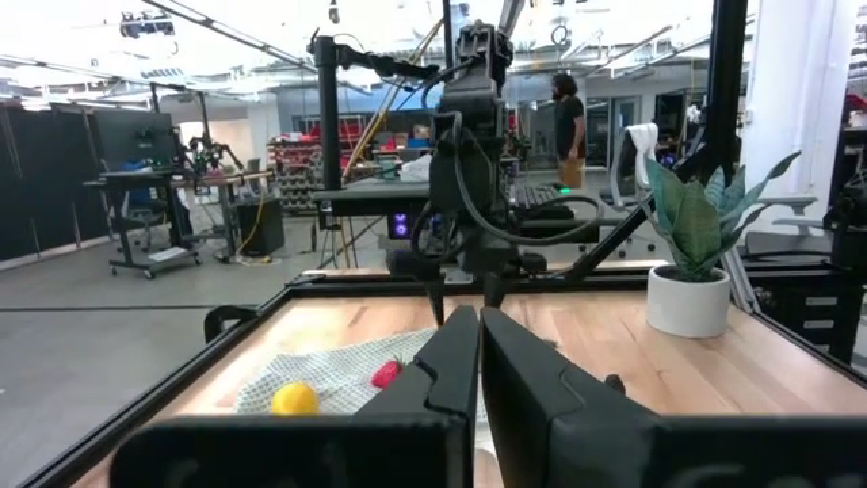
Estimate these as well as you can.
### I'm aiming for the yellow toy lemon at (293, 401): left or right from here?
left

### Please tell me how far I should go up or down in the tool frame to center on the yellow toy lemon at (293, 401). I need it in centimeters.
down by 21.5

### How far forward along the gripper's axis does the yellow toy lemon at (293, 401) sit relative to the gripper's fingertips (centimeters)? Digits only.
23.3

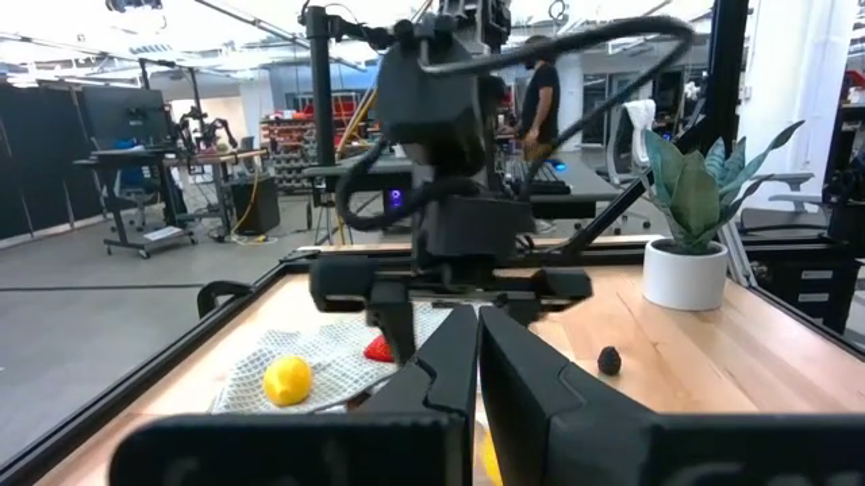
### I'm aiming for the strawberry: left or right from here?
left

### Please tell me how far I should go up or down in the tool frame to center on the yellow toy lemon at (289, 371). I need it in centimeters.
down by 19.2

### How far forward along the gripper's axis does the yellow toy lemon at (289, 371) sit relative to the gripper's fingertips (centimeters)? Digits only.
24.4

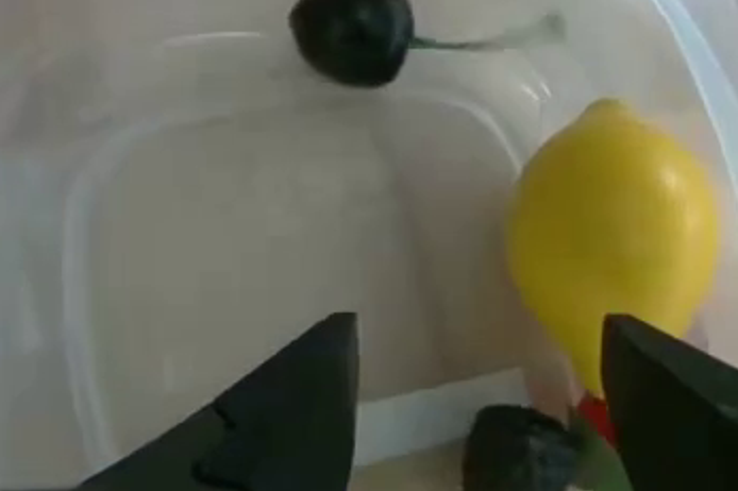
### I'm aiming for the yellow lemon at (613, 228): left or right from here?
right

### Please tell me how far I should go up or down in the tool frame to center on the yellow lemon at (613, 228). I need it in centimeters.
up by 0.7

### How far forward along the gripper's axis does the yellow lemon at (613, 228) sit relative to the gripper's fingertips (centimeters)? Digits only.
3.3

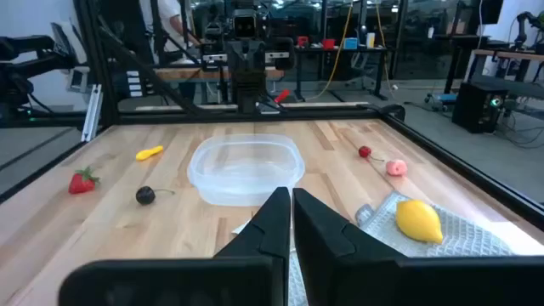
### I'm aiming for the yellow toy lemon at (416, 217): left or right from here?
right

### Please tell me how far I should go up or down in the tool frame to center on the yellow toy lemon at (416, 217). I need it in centimeters.
down by 13.0

### How far forward along the gripper's axis does the yellow toy lemon at (416, 217) sit relative to the gripper's fingertips (centimeters)? Digits only.
18.2

